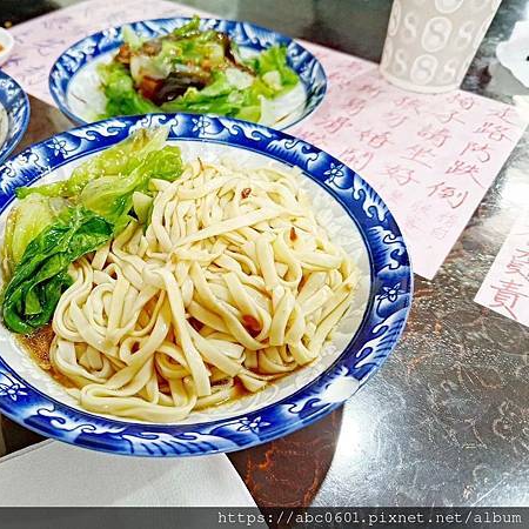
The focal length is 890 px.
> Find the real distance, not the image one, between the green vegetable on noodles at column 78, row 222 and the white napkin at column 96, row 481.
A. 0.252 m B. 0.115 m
B.
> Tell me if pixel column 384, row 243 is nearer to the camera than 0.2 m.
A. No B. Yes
A.
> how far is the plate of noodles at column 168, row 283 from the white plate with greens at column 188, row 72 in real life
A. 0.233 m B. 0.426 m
A.
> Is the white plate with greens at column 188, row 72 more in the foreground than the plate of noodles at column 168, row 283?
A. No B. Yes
A.
